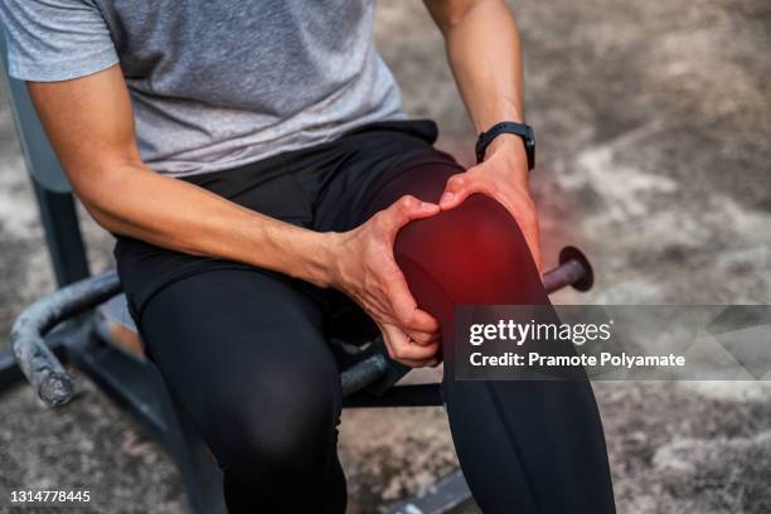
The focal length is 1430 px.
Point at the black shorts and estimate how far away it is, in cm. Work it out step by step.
Location: (290, 198)
Opposite edges: (121, 276), (436, 130)
Span in pixels = √((436 - 121)² + (276 - 130)²) = 347 px
Physical span ≈ 36.4 cm
Depth = focal length · physical span / span in pixels = 1430 · 36.4 / 347 = 150.0 cm
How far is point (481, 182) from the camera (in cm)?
139.1
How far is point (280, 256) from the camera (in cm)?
138.7
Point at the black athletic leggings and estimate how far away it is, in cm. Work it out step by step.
Location: (290, 326)
Opposite edges: (120, 243), (600, 432)
Span in pixels = √((600 - 120)² + (432 - 243)²) = 516 px
Physical span ≈ 47.4 cm
Depth = focal length · physical span / span in pixels = 1430 · 47.4 / 516 = 131.4 cm
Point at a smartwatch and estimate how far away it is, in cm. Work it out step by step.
Location: (508, 130)
Opposite edges: (478, 139), (534, 140)
Span in pixels = √((534 - 478)² + (140 - 139)²) = 56 px
Physical span ≈ 6.0 cm
Depth = focal length · physical span / span in pixels = 1430 · 6.0 / 56 = 153.2 cm
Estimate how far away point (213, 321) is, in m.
1.336
